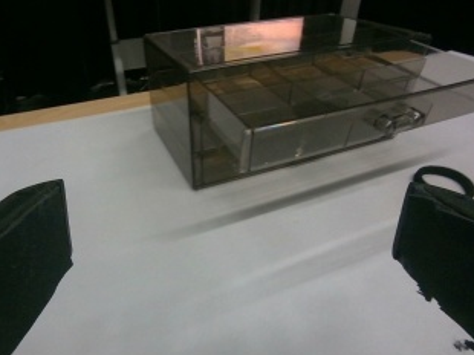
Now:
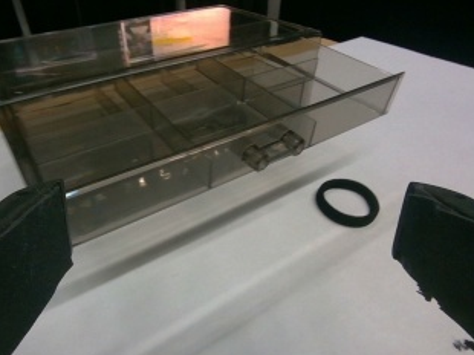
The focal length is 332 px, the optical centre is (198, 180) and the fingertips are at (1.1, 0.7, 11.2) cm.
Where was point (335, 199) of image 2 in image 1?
[432, 182]
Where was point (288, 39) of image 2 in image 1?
[397, 41]
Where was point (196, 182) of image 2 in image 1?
[337, 139]
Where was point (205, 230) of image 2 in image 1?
[316, 194]
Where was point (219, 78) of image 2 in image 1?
[336, 71]
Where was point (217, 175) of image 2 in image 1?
[352, 137]
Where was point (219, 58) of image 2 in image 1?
[339, 54]
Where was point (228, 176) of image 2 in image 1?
[360, 140]
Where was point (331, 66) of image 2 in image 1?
[438, 64]
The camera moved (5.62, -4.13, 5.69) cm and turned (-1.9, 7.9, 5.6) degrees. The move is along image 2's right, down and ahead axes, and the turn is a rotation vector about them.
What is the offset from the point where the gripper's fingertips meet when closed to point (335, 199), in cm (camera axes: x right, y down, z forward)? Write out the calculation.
Same point in image 1: (432, 182)
Lens distortion: small
Corrected for the turn = (432, 182) rotated by (1.9, -7.9, -5.6) degrees = (368, 152)
Parallax in y = 152 - 199 = -47 px
Pixels from centre = 152 - 180 = -28 px
Depth = (focal length * move down - pixels from centre * move ahead) / parallax = (332 * (-4.13) - (-28) * 5.69) / (-47) = (-1371.16 - (-159.32)) / (-47) = -1211.84 / (-47) = 25.8 cm
Right of the camera = (x - centre x) * depth / focal length = (335 - 198) * 25.8 / 332 = 10.6 cm
Down from the camera = (y - centre y) * depth / focal length = (199 - 180) * 25.8 / 332 = 1.5 cm
From the fingertips = (right, down, depth) - fingertips = (10.6, 1.5, 25.8) - (1.1, 0.7, 11.2) = (9.5, 0.8, 14.6) cm
Is that point where the fingertips would close? no
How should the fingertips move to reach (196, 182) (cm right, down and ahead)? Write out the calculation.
Same point in image 1: (337, 139)
Lens distortion: small
Corrected for the turn = (337, 139) rotated by (1.9, -7.9, -5.6) degrees = (282, 119)
Parallax in x = 282 - 196 = 86 px
Pixels from centre = 282 - 198 = 84 px
Depth = (focal length * move right - pixels from centre * move ahead) / parallax = (332 * 5.62 - 84 * 5.69) / 86 = (1865.84 - 477.96) / 86 = 1387.88 / 86 = 16.1 cm
Right of the camera = (x - centre x) * depth / focal length = (196 - 198) * 16.1 / 332 = -0.1 cm
Down from the camera = (y - centre y) * depth / focal length = (182 - 180) * 16.1 / 332 = 0.1 cm
From the fingertips = (right, down, depth) - fingertips = (-0.1, 0.1, 16.1) - (1.1, 0.7, 11.2) = (-1.2, -0.6, 4.9) cm
Is that point where the fingertips would close? no
